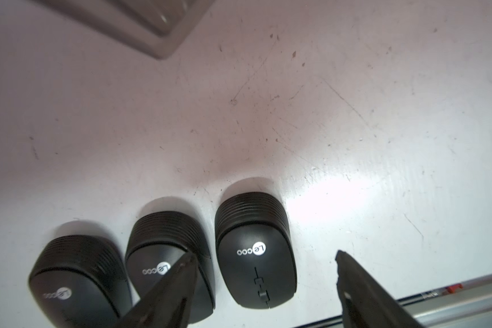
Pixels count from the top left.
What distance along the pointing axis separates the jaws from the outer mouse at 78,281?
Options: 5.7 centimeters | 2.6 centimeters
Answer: 2.6 centimeters
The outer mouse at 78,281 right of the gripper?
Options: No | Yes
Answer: No
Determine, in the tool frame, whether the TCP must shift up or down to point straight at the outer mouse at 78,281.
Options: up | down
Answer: down
